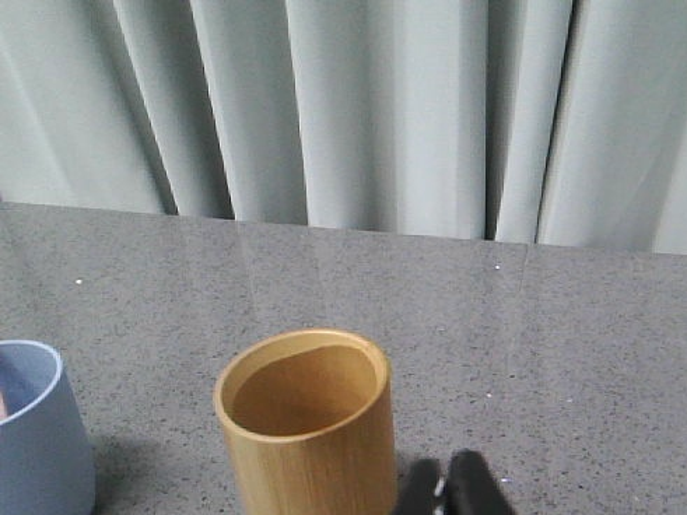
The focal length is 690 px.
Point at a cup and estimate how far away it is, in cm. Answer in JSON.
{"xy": [302, 402], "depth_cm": 37.3}
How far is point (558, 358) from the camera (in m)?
0.540
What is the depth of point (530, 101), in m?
0.610
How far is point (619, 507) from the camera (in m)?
0.421
